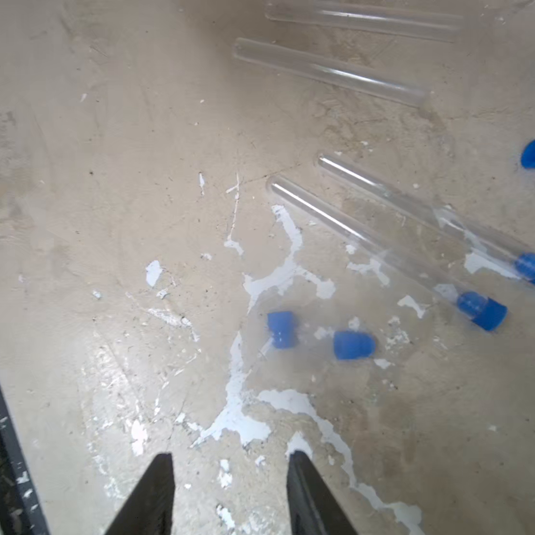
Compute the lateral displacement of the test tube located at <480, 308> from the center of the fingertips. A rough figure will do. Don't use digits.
right one hundred forty-four millimetres
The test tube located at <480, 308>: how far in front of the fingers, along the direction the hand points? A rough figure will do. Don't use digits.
one hundred two millimetres
